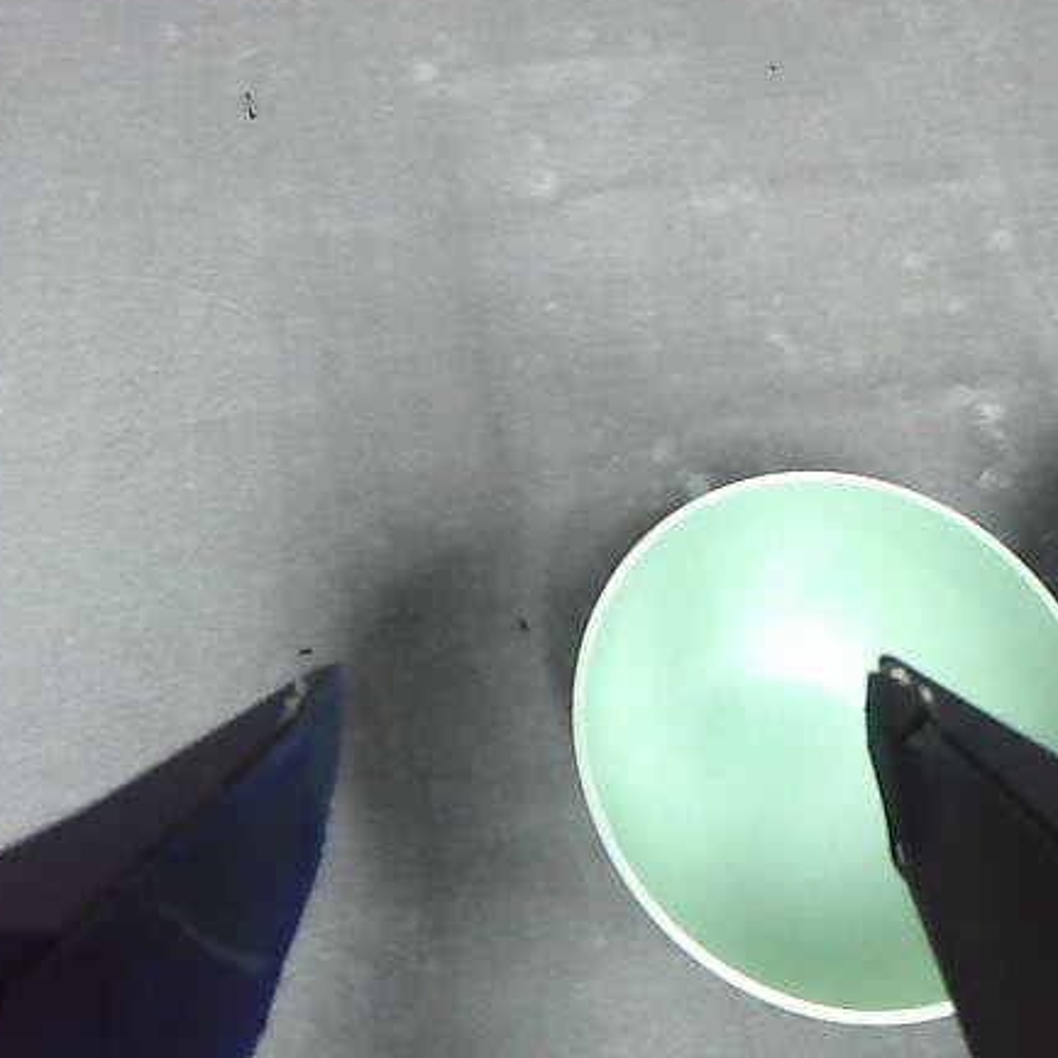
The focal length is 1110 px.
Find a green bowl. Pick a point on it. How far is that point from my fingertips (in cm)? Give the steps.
Where the fingertips would meet: at (607, 697), depth ≈ 13.3 cm
Green bowl: at (739, 631), depth ≈ 37.5 cm
Forward = object depth - fingertip depth = 37.5 - 13.3 = 24.2 cm
Right of the fingertips ≈ 4.5 cm
Down from the fingertips ≈ 2.7 cm
Straight-line distance = √(forward² + right² + down²) = √(24.2² + 4.5² + 2.7²) = 24.8 cm
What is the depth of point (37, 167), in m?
0.468
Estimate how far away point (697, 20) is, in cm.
54.1
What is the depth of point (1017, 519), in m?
0.422
